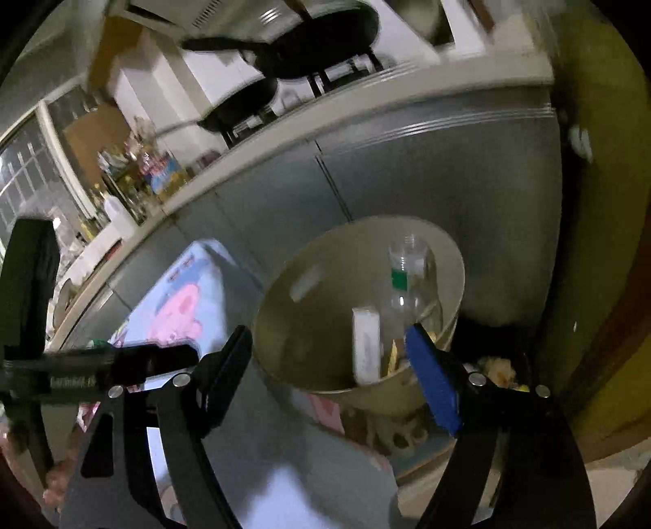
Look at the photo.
Query: How much extra depth does the spot at pixel (x=234, y=77) have over the spot at pixel (x=151, y=320)? I need it in cm.
Result: The gap is 48.7 centimetres.
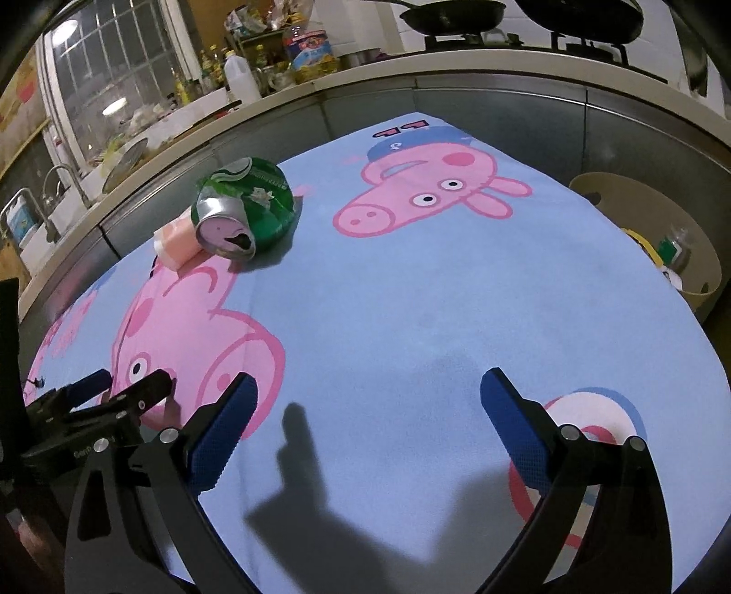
Query: How much extra depth does the spot at pixel (x=159, y=180) have over the spot at pixel (x=242, y=187)? I need it in cm.
Result: The gap is 32.9 centimetres.
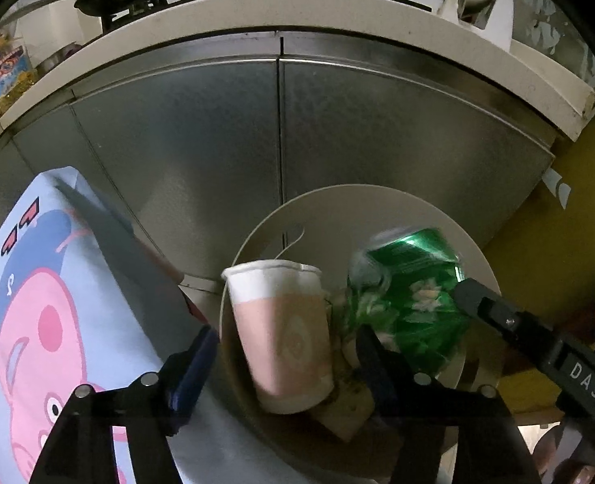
Query: How much extra depth does the spot at pixel (x=210, y=293) have over the spot at pixel (x=278, y=334)? I need it in cm.
Result: The gap is 65.9 centimetres.
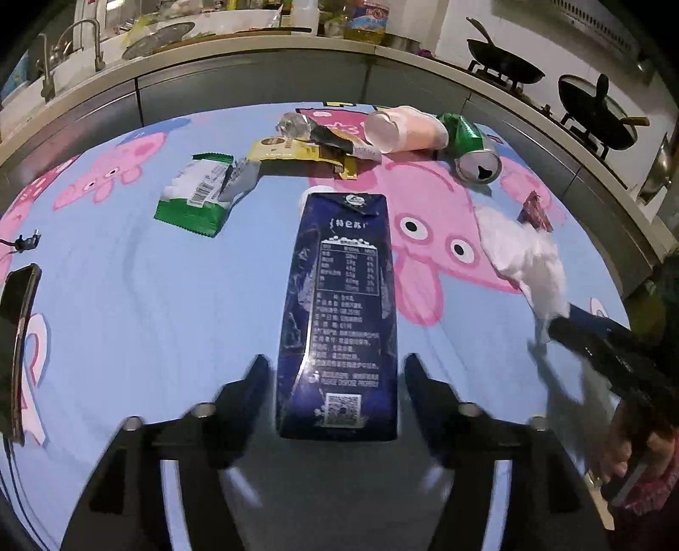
Query: How much extra depth does the spot at pixel (x=272, y=346) have over the spot at pixel (x=342, y=245)? I need it in cm.
Result: The gap is 2.8 centimetres.
